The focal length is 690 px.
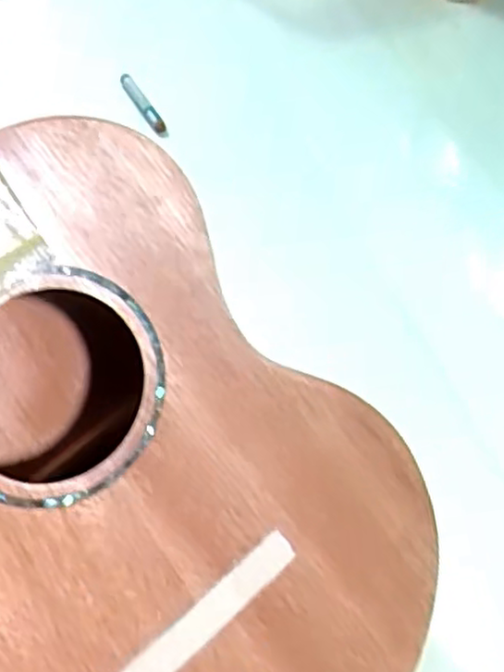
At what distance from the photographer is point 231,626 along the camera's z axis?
286mm

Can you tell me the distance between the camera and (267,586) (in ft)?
0.961

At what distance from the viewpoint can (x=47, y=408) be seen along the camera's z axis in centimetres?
31.9

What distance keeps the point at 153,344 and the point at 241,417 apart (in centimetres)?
4.9

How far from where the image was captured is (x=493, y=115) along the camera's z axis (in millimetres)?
683

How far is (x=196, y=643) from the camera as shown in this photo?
0.278 metres

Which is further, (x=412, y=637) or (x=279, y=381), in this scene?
(x=412, y=637)

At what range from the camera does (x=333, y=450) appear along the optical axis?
0.995 feet

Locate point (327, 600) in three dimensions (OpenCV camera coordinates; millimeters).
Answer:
(31, 110, 307)

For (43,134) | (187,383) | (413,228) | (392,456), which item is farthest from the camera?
(413,228)

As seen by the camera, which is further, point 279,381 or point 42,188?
point 279,381

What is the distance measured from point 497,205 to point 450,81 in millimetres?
135

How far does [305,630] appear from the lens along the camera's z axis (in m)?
0.303

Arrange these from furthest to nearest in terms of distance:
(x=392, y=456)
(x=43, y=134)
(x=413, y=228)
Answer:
(x=413, y=228)
(x=392, y=456)
(x=43, y=134)

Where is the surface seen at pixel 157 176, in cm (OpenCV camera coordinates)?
(-3.6, -6.1, 25.6)

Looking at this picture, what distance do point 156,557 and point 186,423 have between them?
0.051m

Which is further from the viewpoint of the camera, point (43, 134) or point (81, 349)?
point (81, 349)

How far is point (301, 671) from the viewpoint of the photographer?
0.303 meters

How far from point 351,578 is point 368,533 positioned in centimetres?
2.0

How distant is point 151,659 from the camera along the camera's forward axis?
269 mm

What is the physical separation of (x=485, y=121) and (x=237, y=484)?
54.4 centimetres

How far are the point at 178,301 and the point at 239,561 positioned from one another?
107 mm

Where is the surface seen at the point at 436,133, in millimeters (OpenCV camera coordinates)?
(189, -208, 706)
